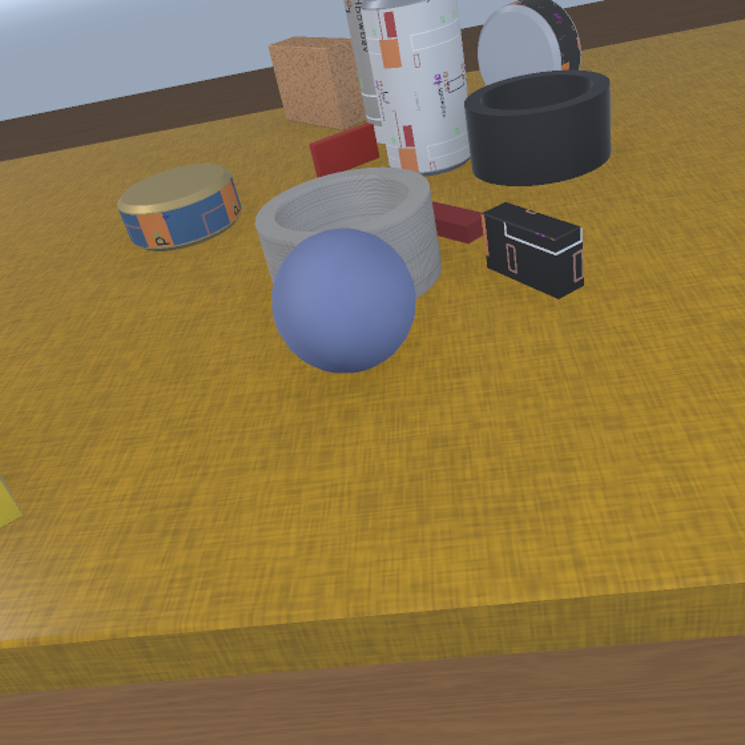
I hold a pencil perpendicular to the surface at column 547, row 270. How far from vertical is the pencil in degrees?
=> 90°
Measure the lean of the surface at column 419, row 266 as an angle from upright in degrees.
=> 0°
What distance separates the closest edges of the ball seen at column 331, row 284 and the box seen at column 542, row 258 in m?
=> 0.07 m
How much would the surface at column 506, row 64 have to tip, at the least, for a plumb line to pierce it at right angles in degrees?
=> 90°
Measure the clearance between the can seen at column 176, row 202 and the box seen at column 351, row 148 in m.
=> 0.07 m
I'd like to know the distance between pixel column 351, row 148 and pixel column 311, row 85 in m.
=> 0.14 m
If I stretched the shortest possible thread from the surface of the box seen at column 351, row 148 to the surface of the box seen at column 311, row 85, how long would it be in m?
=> 0.09 m
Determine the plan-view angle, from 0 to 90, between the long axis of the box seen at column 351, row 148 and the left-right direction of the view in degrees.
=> 30°
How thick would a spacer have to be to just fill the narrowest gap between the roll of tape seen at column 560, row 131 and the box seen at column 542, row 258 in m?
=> 0.10 m
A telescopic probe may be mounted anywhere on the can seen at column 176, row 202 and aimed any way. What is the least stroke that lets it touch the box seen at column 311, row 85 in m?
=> 0.17 m
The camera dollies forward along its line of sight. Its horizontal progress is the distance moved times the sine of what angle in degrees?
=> 56°
